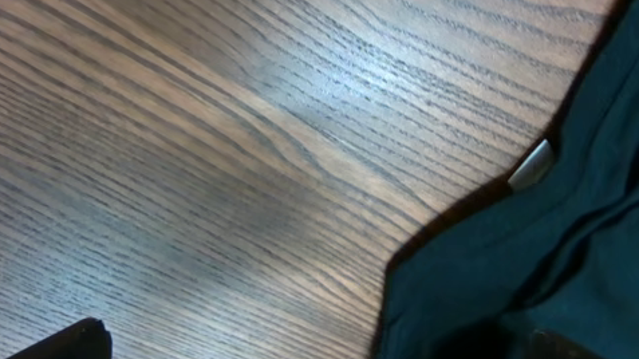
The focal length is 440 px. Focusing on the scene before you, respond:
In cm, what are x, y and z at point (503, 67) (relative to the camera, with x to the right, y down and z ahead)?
(8.0, -4.9, 18.9)

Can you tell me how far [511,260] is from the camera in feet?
0.704

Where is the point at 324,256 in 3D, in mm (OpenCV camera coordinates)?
(2, 35, 197)

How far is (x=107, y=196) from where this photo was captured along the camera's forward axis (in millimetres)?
173

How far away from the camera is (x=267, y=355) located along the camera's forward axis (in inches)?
8.08

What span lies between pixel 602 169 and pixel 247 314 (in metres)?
0.183

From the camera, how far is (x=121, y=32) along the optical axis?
0.159 m

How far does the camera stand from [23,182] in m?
0.165

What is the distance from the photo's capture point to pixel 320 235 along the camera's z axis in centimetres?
19.4

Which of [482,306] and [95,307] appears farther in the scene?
[482,306]

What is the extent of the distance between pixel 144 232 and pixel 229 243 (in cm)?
3.5

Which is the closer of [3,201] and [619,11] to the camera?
[3,201]

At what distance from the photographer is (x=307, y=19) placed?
0.169 m

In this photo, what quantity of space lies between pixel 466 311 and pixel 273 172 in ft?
0.402

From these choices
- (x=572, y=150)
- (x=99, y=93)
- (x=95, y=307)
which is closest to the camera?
(x=99, y=93)

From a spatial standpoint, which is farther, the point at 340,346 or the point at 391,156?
the point at 340,346

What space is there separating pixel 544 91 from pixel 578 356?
0.493 ft

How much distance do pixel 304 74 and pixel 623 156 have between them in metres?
0.161

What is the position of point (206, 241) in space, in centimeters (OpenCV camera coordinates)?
(-4.8, 2.7, 18.5)

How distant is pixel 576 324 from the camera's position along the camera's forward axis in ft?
0.761

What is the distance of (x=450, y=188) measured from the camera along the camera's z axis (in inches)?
7.88

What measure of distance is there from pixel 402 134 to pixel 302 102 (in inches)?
1.81

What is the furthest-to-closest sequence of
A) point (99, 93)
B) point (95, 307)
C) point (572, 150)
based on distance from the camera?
point (572, 150) > point (95, 307) > point (99, 93)
